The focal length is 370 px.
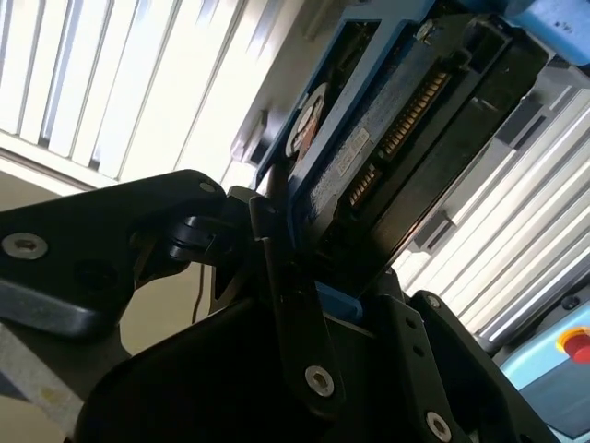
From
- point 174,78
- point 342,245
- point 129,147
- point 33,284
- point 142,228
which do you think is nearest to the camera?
point 33,284

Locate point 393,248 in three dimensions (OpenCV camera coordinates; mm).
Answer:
(29, 8, 105)

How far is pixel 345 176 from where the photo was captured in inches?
4.49

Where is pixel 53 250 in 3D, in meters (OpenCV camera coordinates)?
(-0.045, 0.006, 0.069)

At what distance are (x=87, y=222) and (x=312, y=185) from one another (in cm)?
7.7

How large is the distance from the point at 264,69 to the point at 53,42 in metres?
0.15

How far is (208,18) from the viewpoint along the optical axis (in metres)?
0.25

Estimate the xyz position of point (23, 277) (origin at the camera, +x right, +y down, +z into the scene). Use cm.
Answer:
(-4.6, 1.0, 6.2)

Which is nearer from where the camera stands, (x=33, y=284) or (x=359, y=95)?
(x=33, y=284)

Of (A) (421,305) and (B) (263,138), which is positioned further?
(B) (263,138)

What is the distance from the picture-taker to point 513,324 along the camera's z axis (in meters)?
0.41

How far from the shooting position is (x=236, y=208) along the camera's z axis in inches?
4.69

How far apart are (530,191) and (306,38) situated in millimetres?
240

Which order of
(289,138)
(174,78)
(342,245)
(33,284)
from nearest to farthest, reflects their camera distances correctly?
(33,284) → (342,245) → (289,138) → (174,78)

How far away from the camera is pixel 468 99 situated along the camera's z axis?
0.297 feet

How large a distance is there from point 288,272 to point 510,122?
27.1cm

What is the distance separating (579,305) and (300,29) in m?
0.37

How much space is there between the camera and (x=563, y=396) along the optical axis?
42.2 centimetres

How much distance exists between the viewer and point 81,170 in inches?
12.17

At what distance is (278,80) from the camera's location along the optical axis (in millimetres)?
269

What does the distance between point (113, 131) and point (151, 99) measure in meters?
0.04

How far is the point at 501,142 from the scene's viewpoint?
298mm

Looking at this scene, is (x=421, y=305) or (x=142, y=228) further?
(x=421, y=305)
